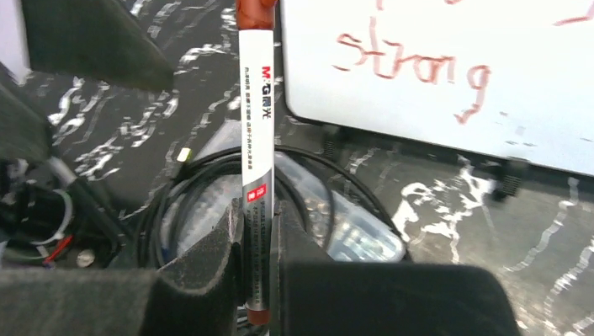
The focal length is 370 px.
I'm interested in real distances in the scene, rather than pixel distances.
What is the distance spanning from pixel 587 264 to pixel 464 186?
9.9 cm

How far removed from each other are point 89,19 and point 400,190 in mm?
269

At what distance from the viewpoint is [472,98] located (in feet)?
0.91

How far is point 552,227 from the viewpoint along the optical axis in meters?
0.29

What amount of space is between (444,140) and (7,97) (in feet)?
0.96

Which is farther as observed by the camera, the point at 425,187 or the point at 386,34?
the point at 425,187

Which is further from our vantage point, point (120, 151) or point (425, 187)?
point (120, 151)

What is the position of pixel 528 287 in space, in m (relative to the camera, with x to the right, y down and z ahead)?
(0.175, 0.090, 0.281)

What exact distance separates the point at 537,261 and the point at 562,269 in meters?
0.02

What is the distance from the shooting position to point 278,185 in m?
0.30

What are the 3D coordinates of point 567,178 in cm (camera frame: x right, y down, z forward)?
(21.7, 0.8, 29.9)

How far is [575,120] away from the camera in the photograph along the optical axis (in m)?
0.26

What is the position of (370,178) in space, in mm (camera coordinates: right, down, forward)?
(68, 10, 343)

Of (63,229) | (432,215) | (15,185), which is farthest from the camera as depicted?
(63,229)

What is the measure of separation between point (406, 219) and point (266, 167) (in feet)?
0.78

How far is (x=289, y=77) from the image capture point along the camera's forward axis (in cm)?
33.2

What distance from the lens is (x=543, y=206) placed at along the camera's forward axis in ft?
0.97

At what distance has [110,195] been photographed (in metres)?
0.42

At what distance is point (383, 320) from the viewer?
0.102 feet

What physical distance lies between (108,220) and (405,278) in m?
0.43

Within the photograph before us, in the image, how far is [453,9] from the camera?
0.813 ft

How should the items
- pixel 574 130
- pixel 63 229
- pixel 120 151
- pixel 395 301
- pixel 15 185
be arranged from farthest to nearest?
1. pixel 120 151
2. pixel 63 229
3. pixel 15 185
4. pixel 574 130
5. pixel 395 301

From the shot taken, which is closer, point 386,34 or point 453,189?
point 386,34
